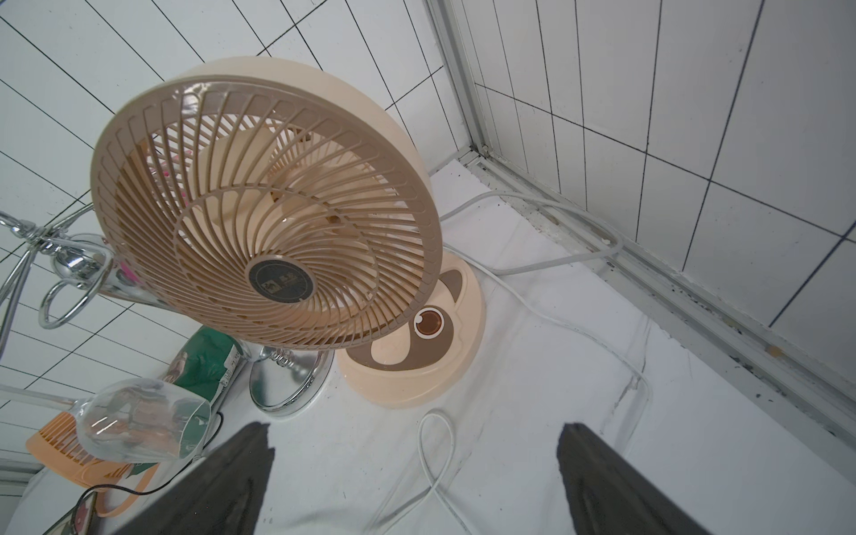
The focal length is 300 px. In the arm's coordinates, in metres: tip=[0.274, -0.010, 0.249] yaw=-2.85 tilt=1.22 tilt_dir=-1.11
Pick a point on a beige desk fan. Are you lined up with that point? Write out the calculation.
Beige desk fan: at (265, 210)
Spot straight below the gripper: (539, 508)
Gap right in the picture ≈ -0.088 m
Gap up in the picture ≈ 0.116 m
Picture right, in the arm's axes = (cos(yaw), sin(yaw)) = (cos(-2.85), sin(-2.85)) = (-0.958, -0.287)
Picture up, in the arm's axes = (-sin(yaw), cos(yaw)) = (0.287, -0.958)
Move = gap right × picture right + gap up × picture up = -0.088 × (-0.958, -0.287) + 0.116 × (0.287, -0.958) = (0.118, -0.086) m
Target = tip + move = (0.274, -0.010) + (0.118, -0.086) = (0.392, -0.096) m
Length of the move = √(0.118² + (-0.086)²) = 0.146 m
Lined up (within 0.02 m)? 0.146 ≥ 0.02, so no
